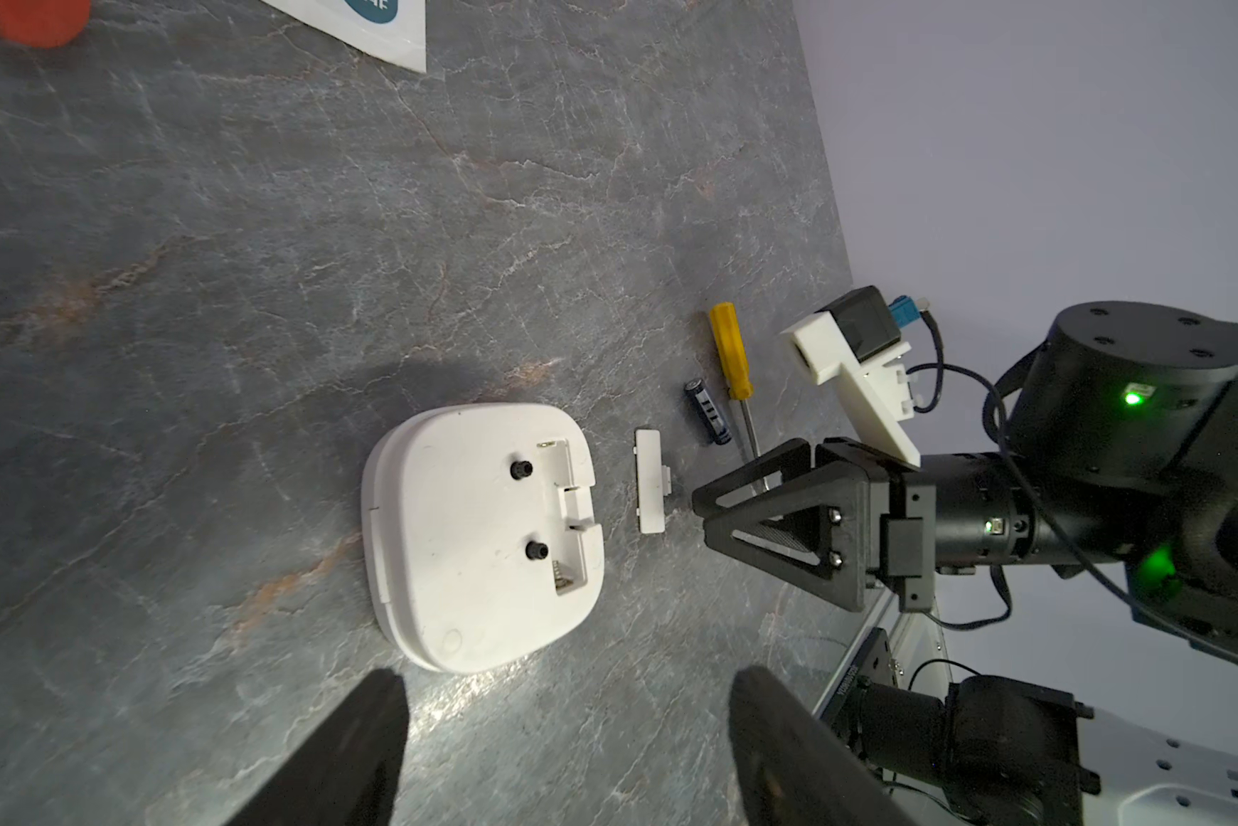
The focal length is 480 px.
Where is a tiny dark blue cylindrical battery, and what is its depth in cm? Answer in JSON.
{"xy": [695, 389], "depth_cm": 31.9}
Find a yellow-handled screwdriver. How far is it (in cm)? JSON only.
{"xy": [723, 312], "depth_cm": 34.1}
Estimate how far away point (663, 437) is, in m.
0.304
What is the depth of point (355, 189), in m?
0.196
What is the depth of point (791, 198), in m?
0.488
